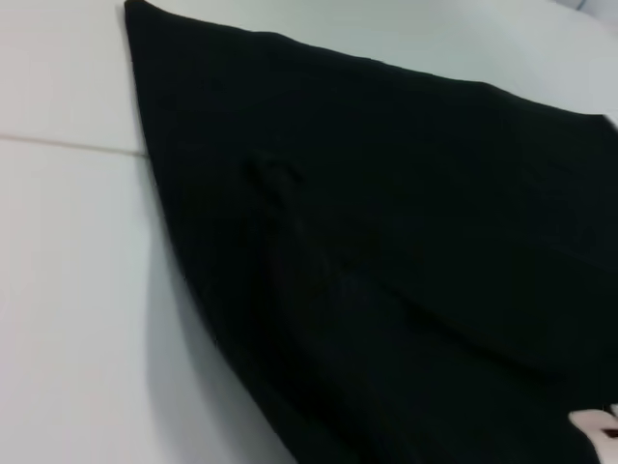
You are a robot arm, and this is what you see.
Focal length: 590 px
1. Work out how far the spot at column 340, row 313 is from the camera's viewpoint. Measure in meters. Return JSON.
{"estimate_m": 0.275}
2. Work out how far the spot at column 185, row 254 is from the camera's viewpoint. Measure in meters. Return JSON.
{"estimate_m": 0.274}
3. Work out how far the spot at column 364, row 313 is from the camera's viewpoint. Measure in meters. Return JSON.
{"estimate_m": 0.286}
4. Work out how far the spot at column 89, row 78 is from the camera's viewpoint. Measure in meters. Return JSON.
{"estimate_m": 0.349}
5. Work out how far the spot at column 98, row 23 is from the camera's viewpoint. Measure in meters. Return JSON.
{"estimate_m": 0.399}
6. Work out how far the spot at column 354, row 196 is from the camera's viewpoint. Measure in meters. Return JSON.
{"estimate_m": 0.366}
